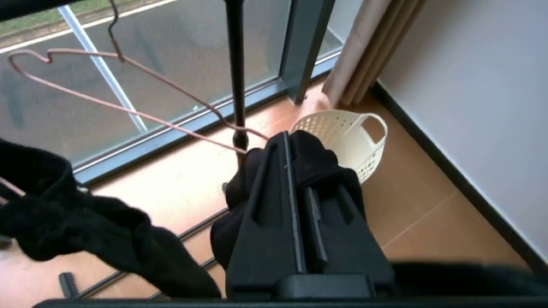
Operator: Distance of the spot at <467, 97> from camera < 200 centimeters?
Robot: yes
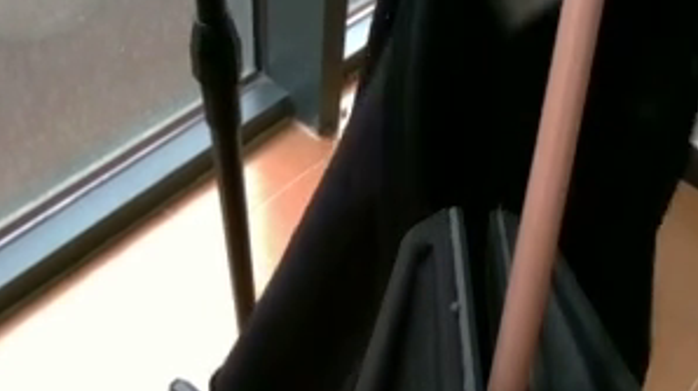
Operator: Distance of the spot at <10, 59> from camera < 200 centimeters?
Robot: yes
